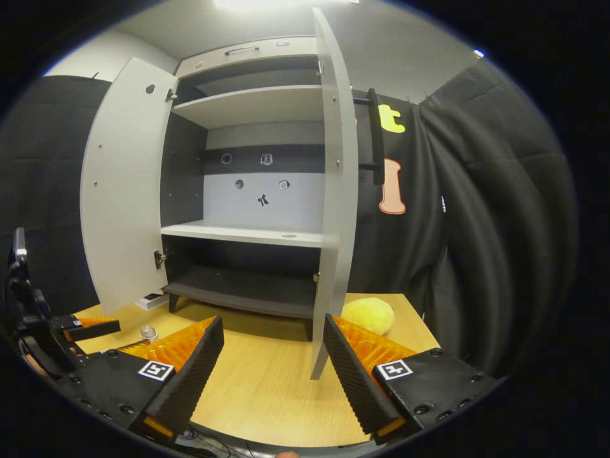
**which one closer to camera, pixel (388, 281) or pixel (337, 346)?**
Pixel (337, 346).

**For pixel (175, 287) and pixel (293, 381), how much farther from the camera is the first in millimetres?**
255 mm.

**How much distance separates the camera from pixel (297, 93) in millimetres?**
501 mm.

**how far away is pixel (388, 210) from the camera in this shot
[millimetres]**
900 mm.

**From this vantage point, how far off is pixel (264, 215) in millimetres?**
797 mm.

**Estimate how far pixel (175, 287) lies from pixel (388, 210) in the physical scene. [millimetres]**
961 mm.

